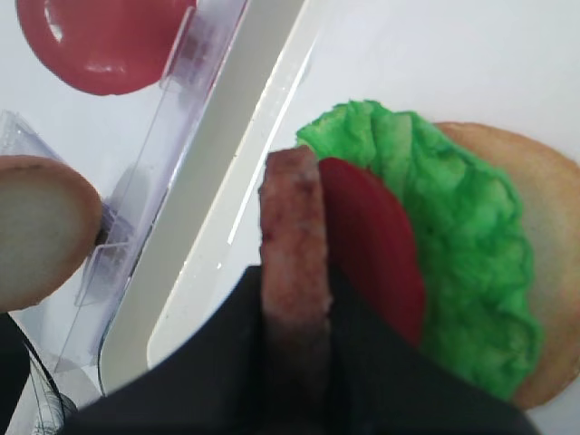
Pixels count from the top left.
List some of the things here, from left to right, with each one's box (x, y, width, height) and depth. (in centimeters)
1. clear plastic holder: [0, 111, 62, 49], 33.3 cm
2. brown bread bun: [0, 156, 102, 157], 23.8 cm
3. red tomato slice: [17, 0, 179, 95], 19.6 cm
4. clear plastic holder: [56, 0, 190, 372], 22.6 cm
5. white tray: [100, 0, 204, 393], 21.0 cm
6. green lettuce leaf: [297, 101, 245, 299], 12.5 cm
7. red tomato slice: [319, 158, 106, 188], 11.6 cm
8. brown bread bun: [438, 122, 142, 287], 13.3 cm

